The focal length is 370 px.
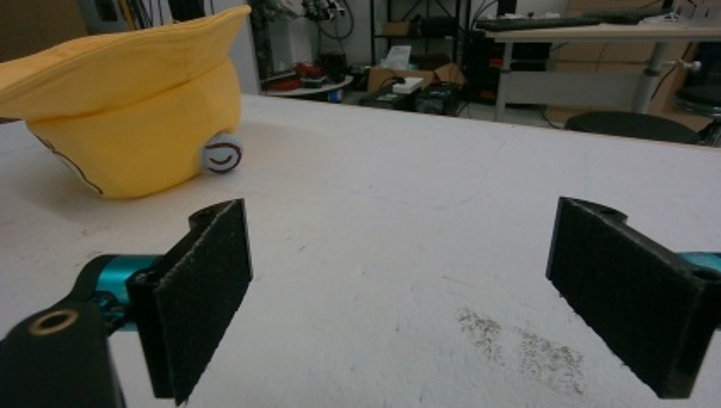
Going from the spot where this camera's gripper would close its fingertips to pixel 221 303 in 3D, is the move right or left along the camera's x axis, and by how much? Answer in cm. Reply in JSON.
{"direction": "left", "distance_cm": 4.0}

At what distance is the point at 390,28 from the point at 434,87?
1224 mm

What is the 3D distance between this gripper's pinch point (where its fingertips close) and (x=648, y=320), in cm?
6.5

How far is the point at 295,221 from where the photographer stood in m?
0.24

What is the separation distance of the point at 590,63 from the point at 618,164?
2189mm

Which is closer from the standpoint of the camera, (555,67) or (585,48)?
(585,48)

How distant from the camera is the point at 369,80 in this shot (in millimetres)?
2584

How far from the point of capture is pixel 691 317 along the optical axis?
61 millimetres

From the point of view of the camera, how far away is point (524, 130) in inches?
14.76

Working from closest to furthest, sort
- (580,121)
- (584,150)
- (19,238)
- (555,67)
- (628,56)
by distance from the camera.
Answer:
1. (19,238)
2. (584,150)
3. (580,121)
4. (628,56)
5. (555,67)

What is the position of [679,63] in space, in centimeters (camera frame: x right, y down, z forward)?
(126.3, -55.3, 145.3)

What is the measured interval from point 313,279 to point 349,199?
85 mm

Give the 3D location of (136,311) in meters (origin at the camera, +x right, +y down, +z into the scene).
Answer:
(-0.037, 0.018, 0.062)

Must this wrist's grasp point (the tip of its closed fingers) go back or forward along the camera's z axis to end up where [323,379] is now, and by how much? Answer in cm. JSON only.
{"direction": "forward", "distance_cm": 3.0}

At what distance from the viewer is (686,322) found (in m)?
0.06

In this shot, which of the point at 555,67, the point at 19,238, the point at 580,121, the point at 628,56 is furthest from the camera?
the point at 555,67

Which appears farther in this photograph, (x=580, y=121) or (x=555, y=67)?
(x=555, y=67)

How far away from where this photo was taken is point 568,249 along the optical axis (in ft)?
0.32

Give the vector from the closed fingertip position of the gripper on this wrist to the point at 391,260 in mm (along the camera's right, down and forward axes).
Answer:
(9, 25, 91)

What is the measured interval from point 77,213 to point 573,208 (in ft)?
1.02

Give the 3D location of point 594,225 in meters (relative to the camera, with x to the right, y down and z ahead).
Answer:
(0.055, 0.005, 0.086)

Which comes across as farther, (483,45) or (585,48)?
(483,45)

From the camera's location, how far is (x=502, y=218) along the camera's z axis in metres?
0.24

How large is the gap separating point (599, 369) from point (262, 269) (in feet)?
0.52

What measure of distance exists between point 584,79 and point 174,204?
1674mm

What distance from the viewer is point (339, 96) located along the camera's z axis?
253.0cm

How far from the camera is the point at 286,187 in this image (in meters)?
0.29
